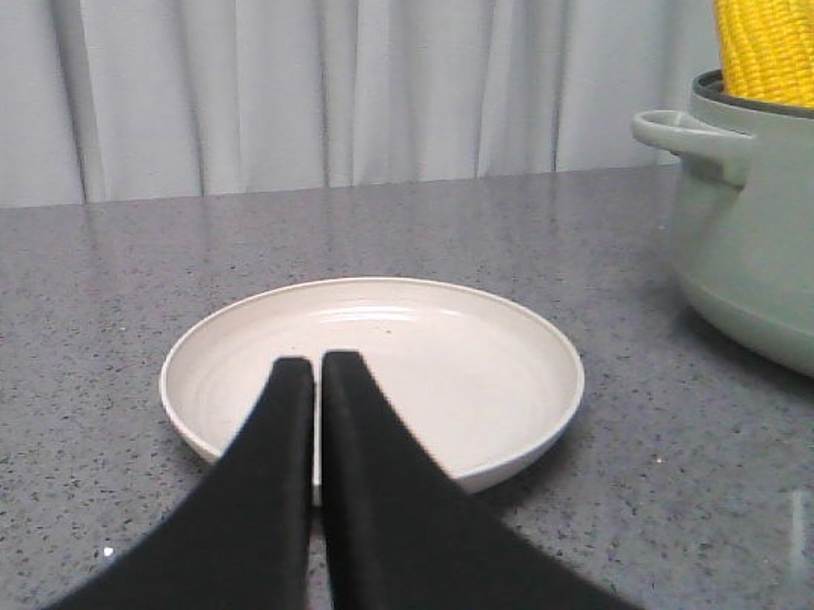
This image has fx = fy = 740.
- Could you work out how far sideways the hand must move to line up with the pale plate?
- Right by 8.9 cm
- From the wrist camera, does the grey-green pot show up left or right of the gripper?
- Right
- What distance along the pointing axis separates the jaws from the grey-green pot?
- 22.9 cm
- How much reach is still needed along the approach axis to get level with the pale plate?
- 21.6 cm
